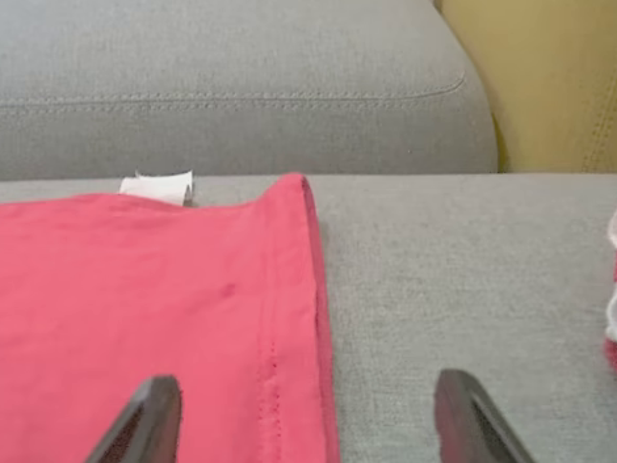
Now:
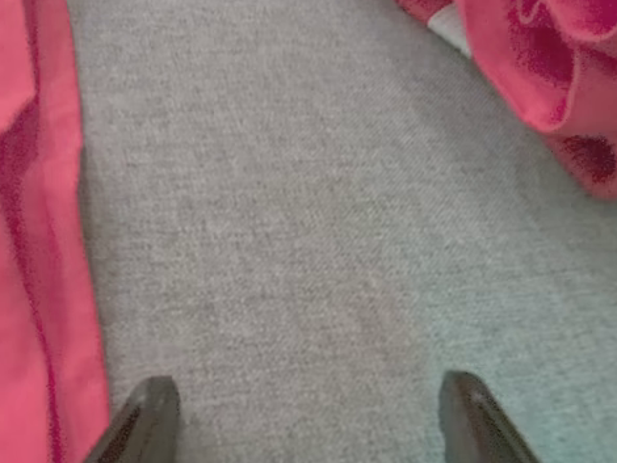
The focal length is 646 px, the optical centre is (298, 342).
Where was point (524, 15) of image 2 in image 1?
out of view
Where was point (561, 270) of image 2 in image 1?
out of view
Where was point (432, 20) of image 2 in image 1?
out of view
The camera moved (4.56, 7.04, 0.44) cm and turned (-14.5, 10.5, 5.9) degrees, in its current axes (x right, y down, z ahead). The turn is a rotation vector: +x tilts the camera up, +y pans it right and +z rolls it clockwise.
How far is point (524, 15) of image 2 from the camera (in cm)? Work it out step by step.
In image 1: out of view, so can't triangulate
Depth by eye ≈ 12.5 cm
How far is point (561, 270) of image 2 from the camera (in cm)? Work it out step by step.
In image 1: out of view, so can't triangulate
Depth by eye ≈ 13.1 cm
